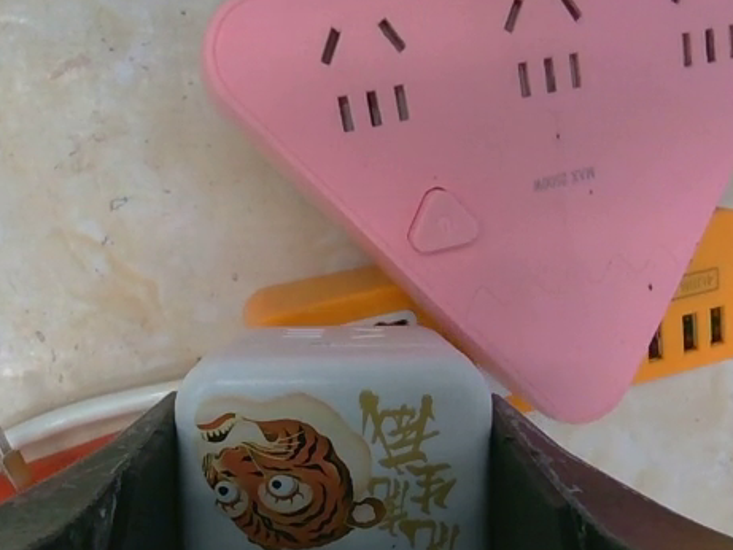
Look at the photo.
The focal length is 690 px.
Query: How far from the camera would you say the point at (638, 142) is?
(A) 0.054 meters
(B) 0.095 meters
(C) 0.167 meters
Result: (C) 0.167 meters
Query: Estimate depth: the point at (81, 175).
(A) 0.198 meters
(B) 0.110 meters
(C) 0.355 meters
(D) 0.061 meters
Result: (A) 0.198 meters
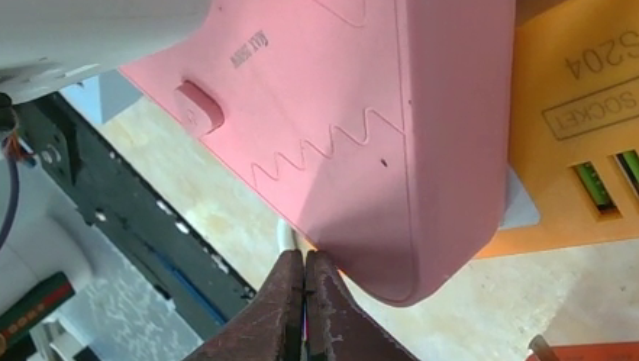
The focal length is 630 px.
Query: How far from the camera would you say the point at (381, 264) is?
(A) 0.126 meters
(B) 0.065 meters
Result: (A) 0.126 meters
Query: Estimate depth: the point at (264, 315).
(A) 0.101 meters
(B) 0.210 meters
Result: (A) 0.101 meters
